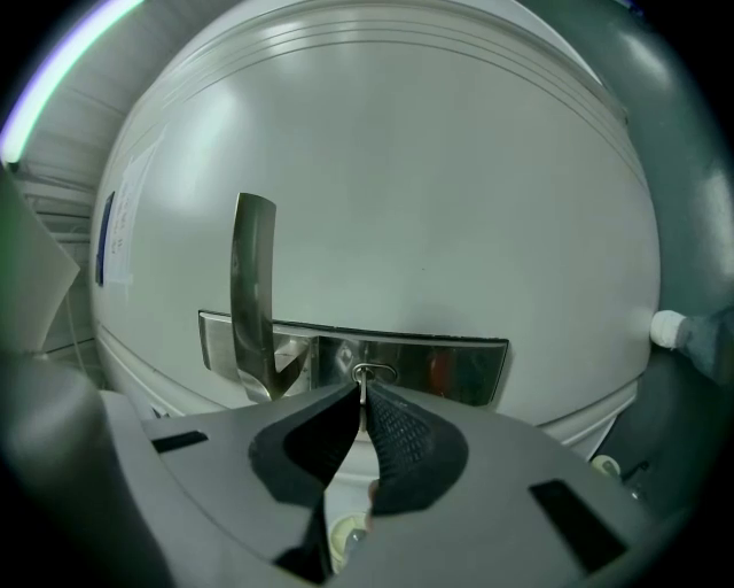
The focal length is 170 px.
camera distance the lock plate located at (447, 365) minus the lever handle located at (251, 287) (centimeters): 5
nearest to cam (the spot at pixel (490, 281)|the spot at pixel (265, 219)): spot at pixel (265, 219)
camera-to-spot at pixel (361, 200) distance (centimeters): 13
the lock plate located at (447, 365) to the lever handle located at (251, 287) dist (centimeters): 15
